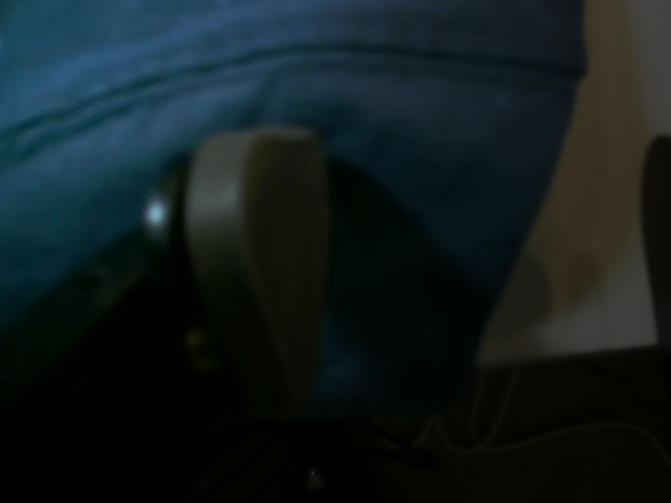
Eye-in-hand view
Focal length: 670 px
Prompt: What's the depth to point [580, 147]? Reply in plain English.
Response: The camera sees point [580, 147] at a depth of 5.1 in.

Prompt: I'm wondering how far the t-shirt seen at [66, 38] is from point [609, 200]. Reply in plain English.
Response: The estimated distance from the t-shirt seen at [66, 38] to point [609, 200] is 4.4 in.

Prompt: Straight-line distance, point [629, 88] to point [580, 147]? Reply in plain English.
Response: As the crow flies, point [629, 88] to point [580, 147] is 0.6 in.

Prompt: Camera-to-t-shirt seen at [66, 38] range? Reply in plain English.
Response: The photo places the t-shirt seen at [66, 38] at a depth of 5.7 in.

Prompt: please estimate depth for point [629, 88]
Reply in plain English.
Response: The estimated depth of point [629, 88] from the camera is 5.0 in.

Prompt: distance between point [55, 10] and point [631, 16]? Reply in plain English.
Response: Point [55, 10] and point [631, 16] sit about 4.5 in from each other.

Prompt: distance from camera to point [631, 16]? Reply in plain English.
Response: Relative to the camera, point [631, 16] sits at a depth of 5.0 in.

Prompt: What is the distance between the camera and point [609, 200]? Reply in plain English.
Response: As far as I can tell, point [609, 200] is 5.1 in from the camera.

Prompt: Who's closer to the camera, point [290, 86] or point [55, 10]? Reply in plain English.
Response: Depth-wise, of point [290, 86] and point [55, 10], the nearer is point [290, 86].

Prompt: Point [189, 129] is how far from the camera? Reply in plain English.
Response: Point [189, 129] sits 5.1 in from the camera.

